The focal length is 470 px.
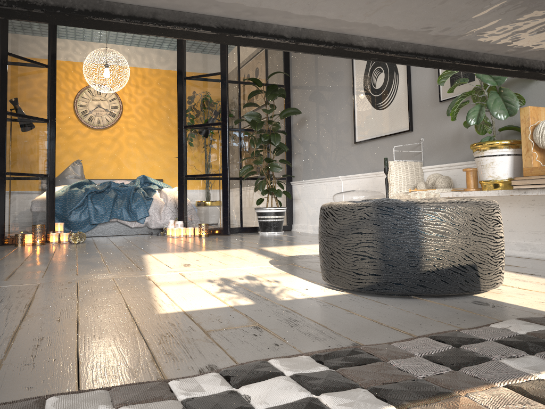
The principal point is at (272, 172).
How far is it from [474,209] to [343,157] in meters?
3.05

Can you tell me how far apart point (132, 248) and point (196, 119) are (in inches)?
75.6

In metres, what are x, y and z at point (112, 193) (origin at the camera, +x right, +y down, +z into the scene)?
(-1.89, 0.24, 5.54)

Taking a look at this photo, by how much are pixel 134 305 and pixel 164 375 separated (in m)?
0.73

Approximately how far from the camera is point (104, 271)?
8.18 ft

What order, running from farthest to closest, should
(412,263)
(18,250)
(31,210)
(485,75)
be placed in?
(31,210) > (18,250) > (485,75) > (412,263)

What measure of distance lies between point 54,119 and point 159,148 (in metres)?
3.07

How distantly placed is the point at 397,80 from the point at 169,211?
3057 mm

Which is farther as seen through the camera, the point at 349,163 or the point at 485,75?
the point at 349,163

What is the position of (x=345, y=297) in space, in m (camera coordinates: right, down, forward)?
(0.26, 0.45, 1.69)

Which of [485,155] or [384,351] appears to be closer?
[384,351]

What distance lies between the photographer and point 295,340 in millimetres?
1177

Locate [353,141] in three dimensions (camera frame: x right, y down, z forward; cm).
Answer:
(78, -29, 453)

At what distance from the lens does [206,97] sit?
520 centimetres

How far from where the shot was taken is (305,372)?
894 mm

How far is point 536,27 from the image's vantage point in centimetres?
31

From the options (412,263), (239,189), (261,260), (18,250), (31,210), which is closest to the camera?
(412,263)

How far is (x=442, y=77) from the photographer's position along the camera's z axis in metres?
2.79

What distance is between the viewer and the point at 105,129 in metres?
7.53

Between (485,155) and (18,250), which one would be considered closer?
(485,155)

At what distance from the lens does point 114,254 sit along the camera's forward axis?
337 cm

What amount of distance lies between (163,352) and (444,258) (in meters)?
0.99

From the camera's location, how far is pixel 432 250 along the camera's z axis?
63.2 inches
